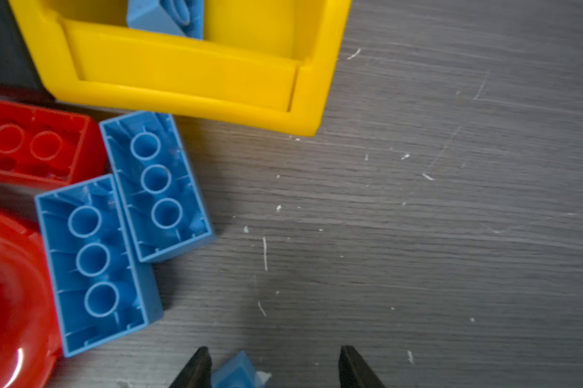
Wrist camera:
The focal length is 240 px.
Input: How far left or right should I steer the arm to line up with the red brick near column 16, row 143?
Output: left: 11.6 centimeters
